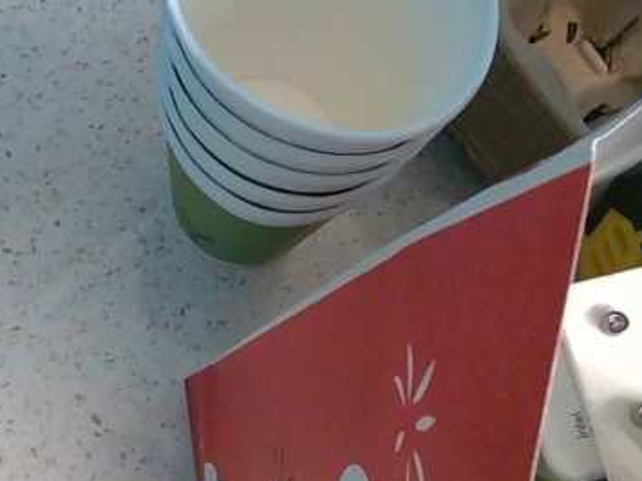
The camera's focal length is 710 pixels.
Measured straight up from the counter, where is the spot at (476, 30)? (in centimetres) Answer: 16.8 cm
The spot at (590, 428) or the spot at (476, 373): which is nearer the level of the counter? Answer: the spot at (590, 428)
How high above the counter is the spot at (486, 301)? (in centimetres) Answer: 26.7 cm
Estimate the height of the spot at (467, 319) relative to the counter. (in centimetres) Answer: 26.3 cm
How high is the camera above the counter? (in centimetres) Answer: 32.3 cm
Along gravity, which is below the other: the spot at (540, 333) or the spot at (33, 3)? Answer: the spot at (33, 3)
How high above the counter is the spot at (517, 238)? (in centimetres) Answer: 27.3 cm
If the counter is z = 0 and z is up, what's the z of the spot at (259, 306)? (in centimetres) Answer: 0.0 cm
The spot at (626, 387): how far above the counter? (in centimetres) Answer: 19.6 cm
